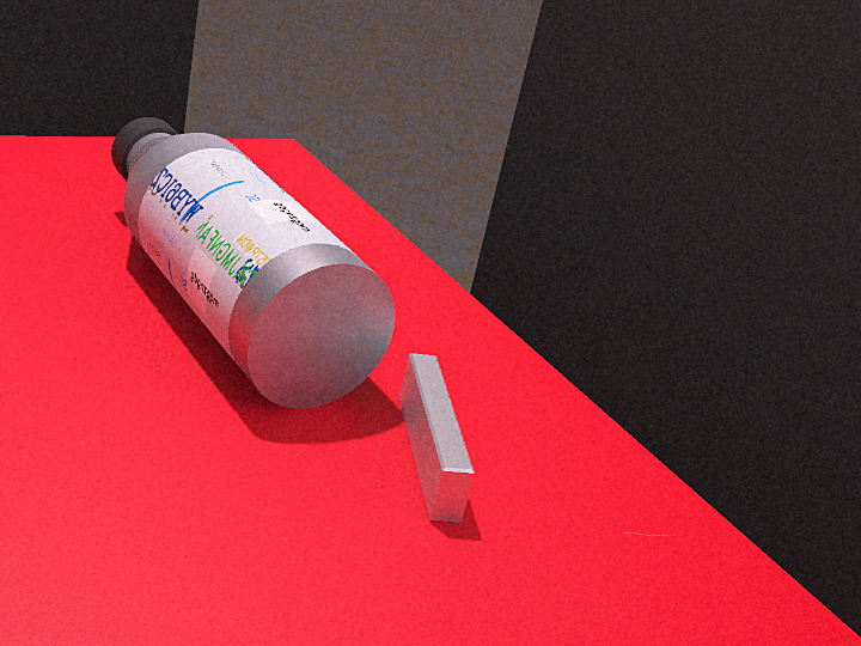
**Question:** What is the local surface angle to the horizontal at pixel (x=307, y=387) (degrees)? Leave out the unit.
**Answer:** 90

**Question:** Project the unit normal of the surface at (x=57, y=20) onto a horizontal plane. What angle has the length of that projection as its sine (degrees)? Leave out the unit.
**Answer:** 90

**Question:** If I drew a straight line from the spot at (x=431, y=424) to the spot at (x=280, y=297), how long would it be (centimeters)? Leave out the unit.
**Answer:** 6

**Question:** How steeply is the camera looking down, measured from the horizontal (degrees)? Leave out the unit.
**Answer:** 26

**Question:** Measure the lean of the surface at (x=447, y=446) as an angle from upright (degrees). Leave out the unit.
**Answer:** 90

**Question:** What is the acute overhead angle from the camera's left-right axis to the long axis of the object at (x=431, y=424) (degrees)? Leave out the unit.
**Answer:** 81

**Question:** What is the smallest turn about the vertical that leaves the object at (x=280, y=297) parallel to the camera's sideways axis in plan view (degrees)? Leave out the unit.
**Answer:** 57

